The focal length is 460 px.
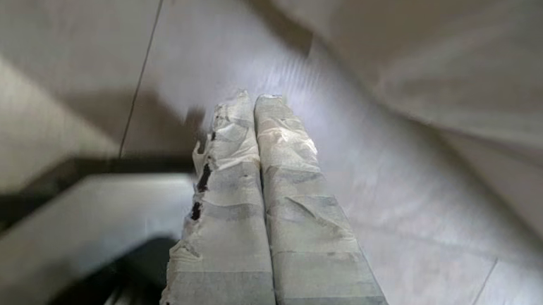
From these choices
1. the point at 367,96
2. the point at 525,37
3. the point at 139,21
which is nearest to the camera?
the point at 525,37

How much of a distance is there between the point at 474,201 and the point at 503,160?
0.851 feet

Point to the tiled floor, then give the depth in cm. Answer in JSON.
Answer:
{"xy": [397, 245], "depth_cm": 84.4}

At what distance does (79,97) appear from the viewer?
63.6 cm

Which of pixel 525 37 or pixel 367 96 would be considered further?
pixel 367 96

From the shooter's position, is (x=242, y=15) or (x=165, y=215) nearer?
(x=165, y=215)

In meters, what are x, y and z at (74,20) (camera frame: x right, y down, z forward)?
(-0.272, -0.184, 0.601)

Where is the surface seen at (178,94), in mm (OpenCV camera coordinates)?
(-139, -86, 670)

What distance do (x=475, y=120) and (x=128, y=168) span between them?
0.329 metres

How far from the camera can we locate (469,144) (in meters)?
0.640

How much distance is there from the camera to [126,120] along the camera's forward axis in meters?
0.663

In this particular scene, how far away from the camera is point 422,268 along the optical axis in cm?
87.2

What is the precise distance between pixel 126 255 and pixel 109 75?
29.0 centimetres

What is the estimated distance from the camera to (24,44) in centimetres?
59.5

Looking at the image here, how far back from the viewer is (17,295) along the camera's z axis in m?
0.452

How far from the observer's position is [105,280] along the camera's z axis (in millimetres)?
515

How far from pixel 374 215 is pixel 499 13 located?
56.0cm

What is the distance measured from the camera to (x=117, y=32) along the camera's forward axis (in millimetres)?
621
